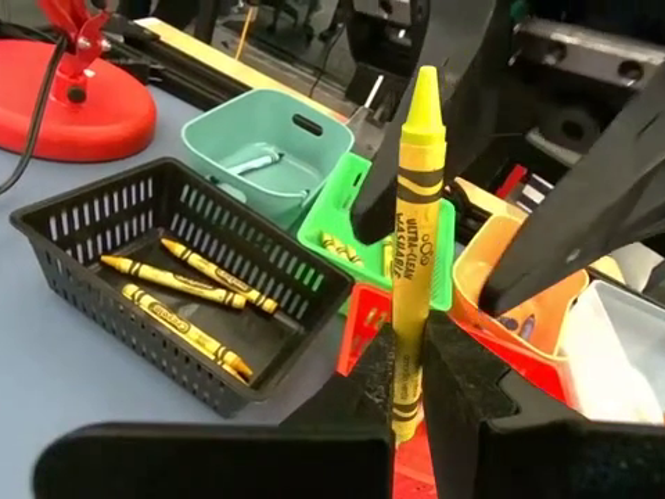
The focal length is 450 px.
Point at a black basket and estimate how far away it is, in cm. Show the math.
Location: (155, 201)
Edge pixels: (118, 339), (225, 194)
Apparent span = sqrt((225 - 118)^2 + (339 - 194)^2) = 180 px
True span: about 11.0 cm
Distance = focal length * true span / apparent span = 450 * 11.0 / 180 = 27.5 cm
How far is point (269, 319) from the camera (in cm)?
29.9
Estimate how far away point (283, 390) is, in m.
0.27
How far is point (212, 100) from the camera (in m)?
0.47
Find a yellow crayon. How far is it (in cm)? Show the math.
Location: (196, 261)
Edge pixels: (161, 239), (274, 309)
Apparent span = sqrt((274 - 161)^2 + (309 - 239)^2) = 133 px
True span: about 9.1 cm
Distance = focal length * true span / apparent span = 450 * 9.1 / 133 = 30.8 cm
